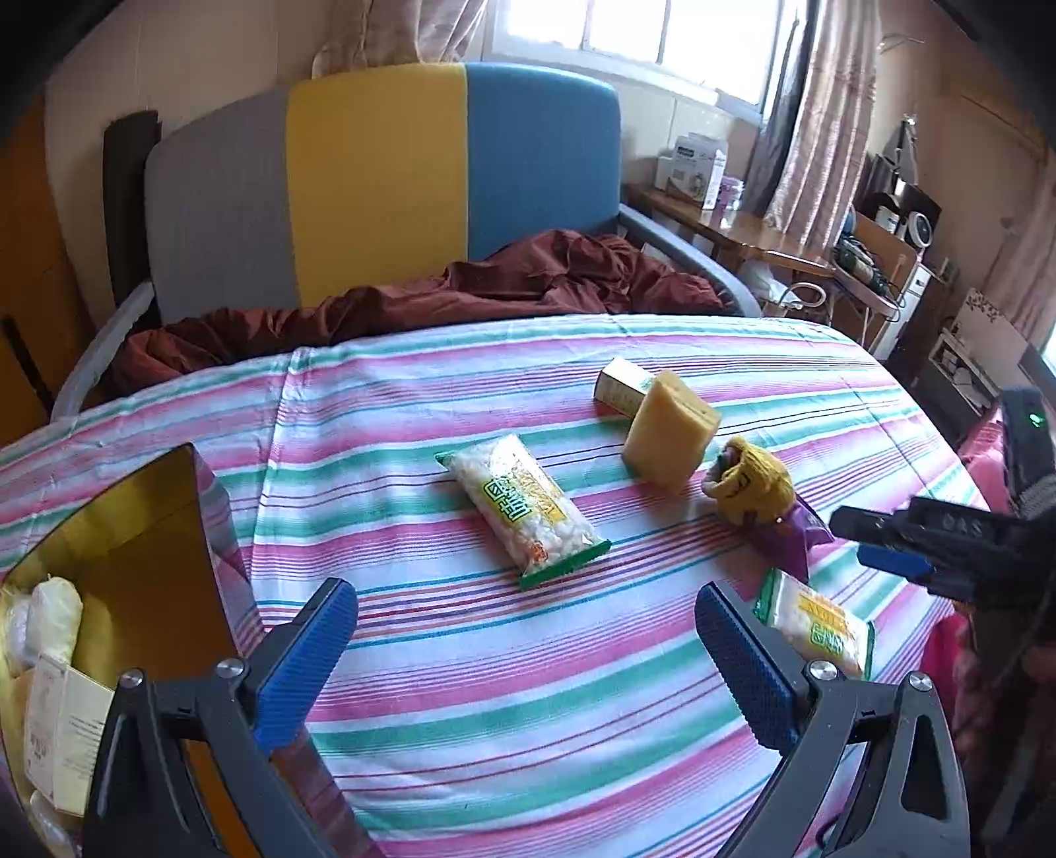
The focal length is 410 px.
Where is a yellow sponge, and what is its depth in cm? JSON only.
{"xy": [672, 430], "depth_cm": 26.0}
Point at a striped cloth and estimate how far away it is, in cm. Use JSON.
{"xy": [482, 716], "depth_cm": 17.2}
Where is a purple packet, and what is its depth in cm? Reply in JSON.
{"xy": [783, 540], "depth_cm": 23.7}
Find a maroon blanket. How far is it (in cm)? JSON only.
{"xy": [559, 272], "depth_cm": 52.5}
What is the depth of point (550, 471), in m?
0.28
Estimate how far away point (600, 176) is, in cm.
77.1
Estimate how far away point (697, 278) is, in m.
0.62
